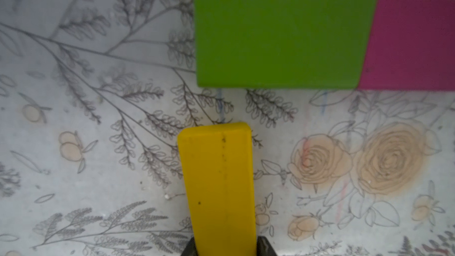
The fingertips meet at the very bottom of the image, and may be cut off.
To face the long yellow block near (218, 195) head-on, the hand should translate zero centimetres left and four centimetres up.
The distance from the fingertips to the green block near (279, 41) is nine centimetres.
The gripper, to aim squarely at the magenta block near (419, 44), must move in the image up.
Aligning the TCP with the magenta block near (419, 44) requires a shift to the right.
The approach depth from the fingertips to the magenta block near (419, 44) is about one centimetre.
